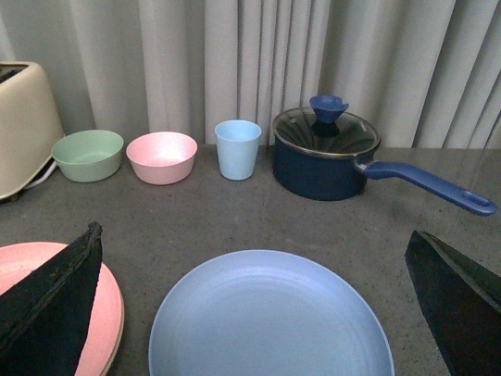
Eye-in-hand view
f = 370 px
Input: Which way and how far, on each of its three axes, should the hand travel to reach the blue plate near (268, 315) in m? Number only. Use signs: + is right and down and forward.
Output: (0.041, 0.270, 0.179)
